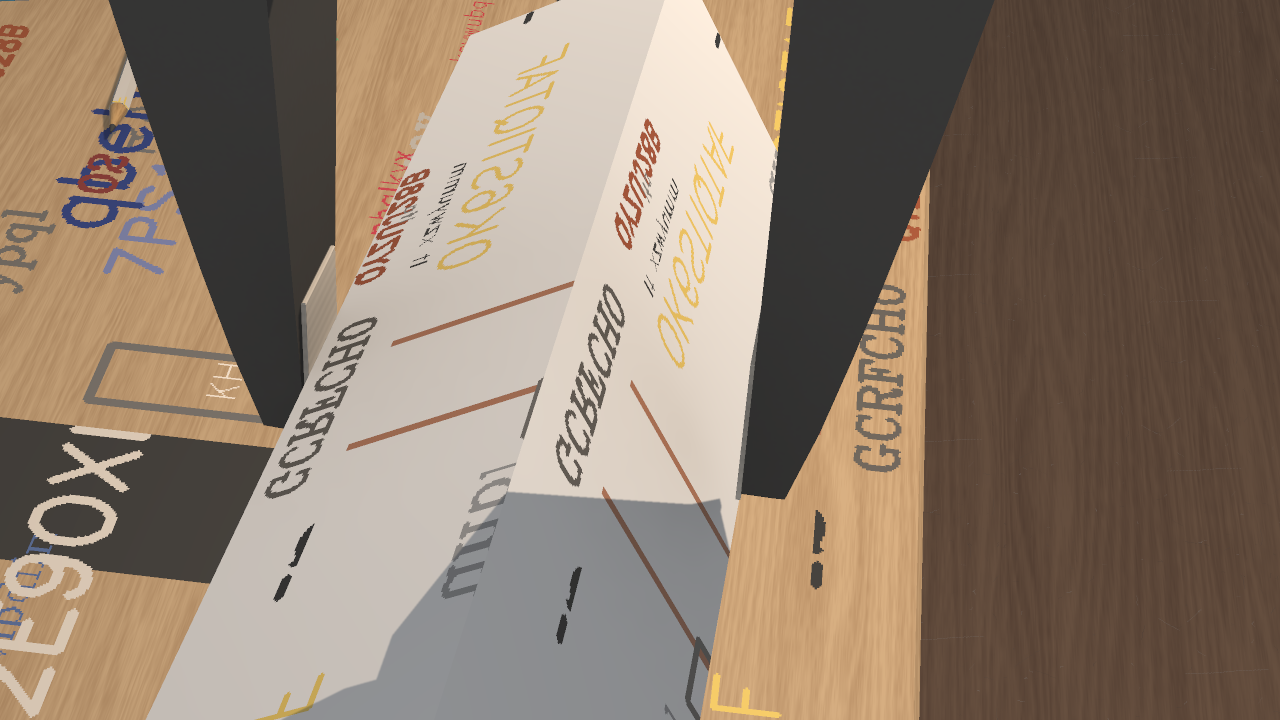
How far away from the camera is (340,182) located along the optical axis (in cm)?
87.6

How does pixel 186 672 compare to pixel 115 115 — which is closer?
pixel 186 672

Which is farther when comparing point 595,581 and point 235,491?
point 235,491

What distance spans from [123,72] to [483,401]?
2.310 ft

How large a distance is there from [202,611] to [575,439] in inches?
1.86

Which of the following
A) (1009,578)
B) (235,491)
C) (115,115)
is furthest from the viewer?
(1009,578)

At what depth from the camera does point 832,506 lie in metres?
0.753

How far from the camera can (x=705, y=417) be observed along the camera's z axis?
29.2cm

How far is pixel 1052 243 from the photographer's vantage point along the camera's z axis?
1993 mm

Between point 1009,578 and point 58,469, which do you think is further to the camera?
point 1009,578

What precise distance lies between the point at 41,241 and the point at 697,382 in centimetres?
60.1

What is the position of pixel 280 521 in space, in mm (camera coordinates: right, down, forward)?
(-42, 19, 249)

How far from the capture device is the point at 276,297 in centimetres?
26.7

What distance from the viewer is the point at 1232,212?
6.694ft

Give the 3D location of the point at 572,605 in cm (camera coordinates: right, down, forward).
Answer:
(-0.8, 2.7, 23.7)

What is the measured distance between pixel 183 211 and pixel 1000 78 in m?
1.993

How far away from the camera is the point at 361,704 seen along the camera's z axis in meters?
0.210

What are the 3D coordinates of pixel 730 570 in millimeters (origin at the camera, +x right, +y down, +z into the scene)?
(31, 72, 729)

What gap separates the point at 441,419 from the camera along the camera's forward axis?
9.87 inches

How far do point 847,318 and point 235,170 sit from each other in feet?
0.248

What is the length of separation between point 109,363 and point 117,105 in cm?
15.2

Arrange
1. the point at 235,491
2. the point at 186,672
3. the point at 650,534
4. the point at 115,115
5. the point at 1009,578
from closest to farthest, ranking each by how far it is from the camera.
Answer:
1. the point at 186,672
2. the point at 650,534
3. the point at 235,491
4. the point at 115,115
5. the point at 1009,578

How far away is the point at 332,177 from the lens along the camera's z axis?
27.8 cm
